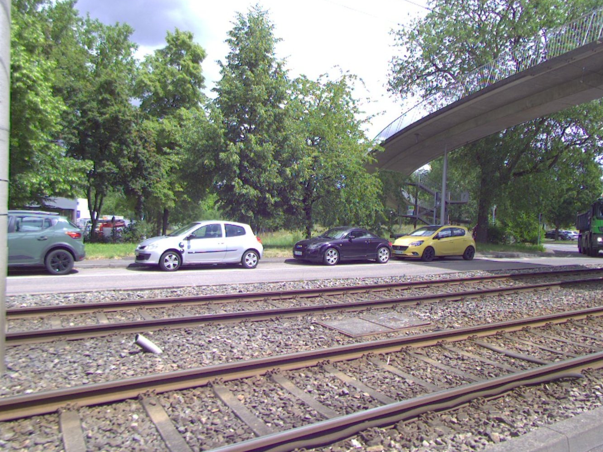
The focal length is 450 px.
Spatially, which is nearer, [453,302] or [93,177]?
[453,302]

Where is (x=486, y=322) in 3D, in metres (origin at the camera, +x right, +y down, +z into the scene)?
(2.73, 1.38, 6.74)

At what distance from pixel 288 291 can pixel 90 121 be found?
2397 centimetres

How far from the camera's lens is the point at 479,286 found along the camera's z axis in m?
10.1

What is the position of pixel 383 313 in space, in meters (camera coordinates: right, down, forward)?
(1.33, 1.37, 7.35)

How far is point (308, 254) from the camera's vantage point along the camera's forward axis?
51.1ft

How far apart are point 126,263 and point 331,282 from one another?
7013mm

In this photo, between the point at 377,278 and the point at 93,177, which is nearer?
the point at 377,278

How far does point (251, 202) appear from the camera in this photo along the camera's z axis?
1842 centimetres

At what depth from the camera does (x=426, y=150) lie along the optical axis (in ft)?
92.7

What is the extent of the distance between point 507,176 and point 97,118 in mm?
23962

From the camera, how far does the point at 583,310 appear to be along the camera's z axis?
27.3 feet

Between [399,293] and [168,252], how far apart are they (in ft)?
22.0

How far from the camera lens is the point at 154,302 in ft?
24.9

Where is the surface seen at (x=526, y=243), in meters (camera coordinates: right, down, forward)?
(14.41, 1.07, 29.21)

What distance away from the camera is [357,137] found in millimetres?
23240

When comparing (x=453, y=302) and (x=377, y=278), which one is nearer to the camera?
(x=453, y=302)

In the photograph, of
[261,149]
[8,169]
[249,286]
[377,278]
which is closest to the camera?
[249,286]

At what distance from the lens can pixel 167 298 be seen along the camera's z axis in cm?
770

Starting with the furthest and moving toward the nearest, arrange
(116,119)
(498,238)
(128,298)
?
1. (498,238)
2. (116,119)
3. (128,298)

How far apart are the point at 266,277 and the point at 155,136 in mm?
22647

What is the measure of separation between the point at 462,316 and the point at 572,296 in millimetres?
3751

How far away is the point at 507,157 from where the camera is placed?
2879cm
